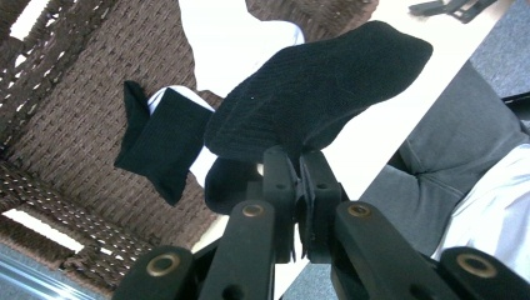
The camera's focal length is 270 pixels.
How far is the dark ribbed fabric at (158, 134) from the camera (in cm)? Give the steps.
Actual span ≈ 11.5 cm
Edges: (148, 178), (170, 89)
Apparent span = √((170 − 148)² + (178 − 89)²) = 92 px
Depth = focal length × actual span / apparent span = 270 × 11.5 / 92 = 33.8 cm
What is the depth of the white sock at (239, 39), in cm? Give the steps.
Actual span ≈ 13.7 cm
Edges: (193, 50), (298, 27)
Apparent span = √((298 − 193)² + (50 − 27)²) = 107 px
Depth = focal length × actual span / apparent span = 270 × 13.7 / 107 = 34.6 cm
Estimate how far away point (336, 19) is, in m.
0.323
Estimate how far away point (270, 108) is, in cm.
14.3
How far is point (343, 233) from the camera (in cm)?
6.9
